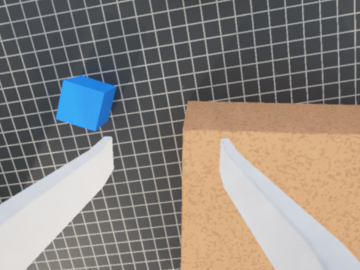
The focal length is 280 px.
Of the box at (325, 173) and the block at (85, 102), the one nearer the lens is the box.
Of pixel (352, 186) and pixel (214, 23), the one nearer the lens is pixel (352, 186).
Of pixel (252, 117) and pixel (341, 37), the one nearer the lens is pixel (252, 117).
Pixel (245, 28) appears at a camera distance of 24.5 centimetres.
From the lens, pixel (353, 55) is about 24.6 centimetres away.
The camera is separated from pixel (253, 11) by 24.0 centimetres.
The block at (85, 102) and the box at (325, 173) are 19.3 centimetres apart.
